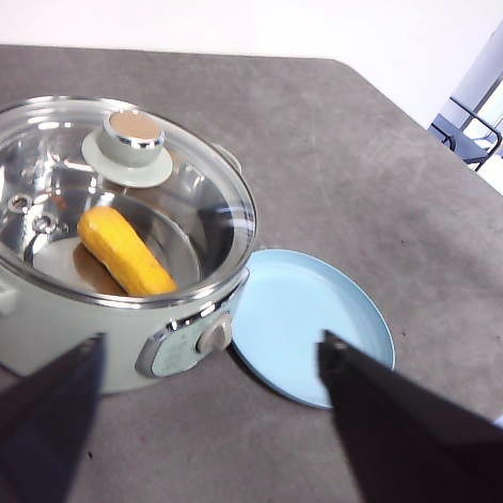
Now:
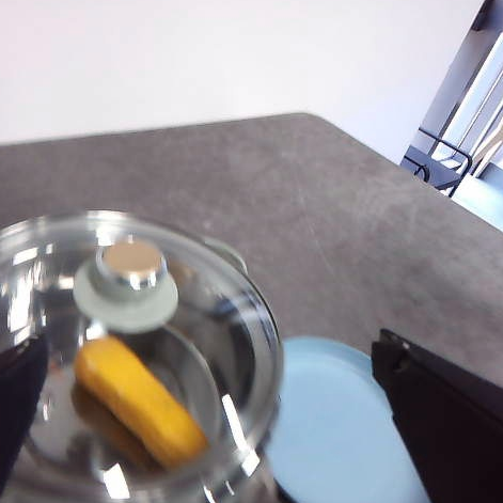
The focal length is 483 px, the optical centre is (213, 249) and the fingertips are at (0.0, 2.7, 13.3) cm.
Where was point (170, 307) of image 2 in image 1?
[164, 175]
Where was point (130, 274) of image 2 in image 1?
[132, 137]
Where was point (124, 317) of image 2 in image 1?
[123, 173]
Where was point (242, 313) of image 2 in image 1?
[229, 203]
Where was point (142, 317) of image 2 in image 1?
[139, 177]
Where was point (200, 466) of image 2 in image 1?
[169, 297]
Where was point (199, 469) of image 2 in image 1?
[167, 299]
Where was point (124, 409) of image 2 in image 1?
[116, 264]
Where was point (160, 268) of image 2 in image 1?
[159, 138]
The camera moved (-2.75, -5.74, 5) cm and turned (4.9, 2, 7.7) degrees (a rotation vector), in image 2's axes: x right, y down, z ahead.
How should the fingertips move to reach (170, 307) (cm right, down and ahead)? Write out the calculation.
Same point in image 1: (164, 175)
Lens distortion: small
Without the rotation = (164, 175) rotated by (-4.9, -2, -7.7) degrees = (141, 225)
Parallax in y = 225 − 307 = -82 px
Pixels from centre = 225 − 249 = -24 px
Depth = (focal length × move down − pixels from centre × move ahead) ÷ parallax = (483 × (-5.74) − (-24) × 5) ÷ (-82) = (-2772.42 − (-120)) ÷ (-82) = -2652.42 ÷ (-82) = 32.3 cm
Right of the camera = (x − centre x) × depth ÷ focal length = (170 − 213) × 32.3 ÷ 483 = -2.9 cm
Down from the camera = (y − centre y) × depth ÷ focal length = (307 − 249) × 32.3 ÷ 483 = 3.9 cm
From the fingertips = (right, down, depth) − fingertips = (-2.9, 3.9, 32.3) − (0.0, 2.7, 13.3) = (-2.9, 1.2, 19.0) cm
Is that point where the fingertips would close? no
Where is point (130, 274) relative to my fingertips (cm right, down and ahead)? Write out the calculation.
Same point in image 1: (132, 137)
Lens distortion: small
Without the rotation = (132, 137) rotated by (-4.9, -2, -7.7) degrees = (104, 192)
Parallax in y = 192 − 274 = -82 px
Pixels from centre = 192 − 249 = -57 px
Depth = (focal length × move down − pixels from centre × move ahead) ÷ parallax = (483 × (-5.74) − (-57) × 5) ÷ (-82) = (-2772.42 − (-285)) ÷ (-82) = -2487.42 ÷ (-82) = 30.3 cm
Right of the camera = (x − centre x) × depth ÷ focal length = (130 − 213) × 30.3 ÷ 483 = -5.2 cm
Down from the camera = (y − centre y) × depth ÷ focal length = (274 − 249) × 30.3 ÷ 483 = 1.6 cm
From the fingertips = (right, down, depth) − fingertips = (-5.2, 1.6, 30.3) − (0.0, 2.7, 13.3) = (-5.2, -1.1, 17.0) cm
Is that point where the fingertips would close? no
